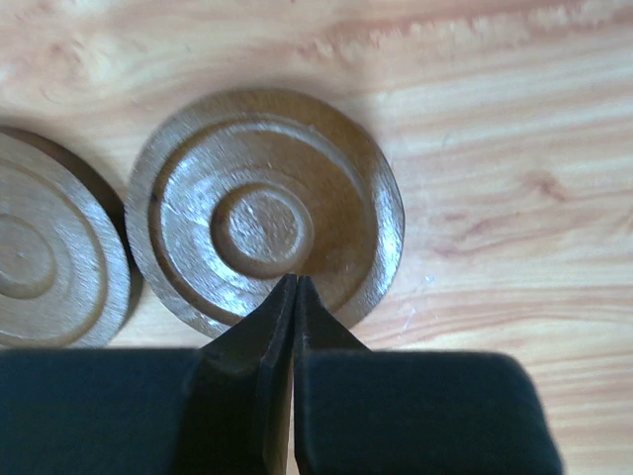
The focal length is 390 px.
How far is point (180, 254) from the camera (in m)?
0.159
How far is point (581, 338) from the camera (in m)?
0.170
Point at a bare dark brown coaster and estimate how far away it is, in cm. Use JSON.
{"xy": [260, 185], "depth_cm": 14.9}
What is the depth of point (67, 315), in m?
0.172
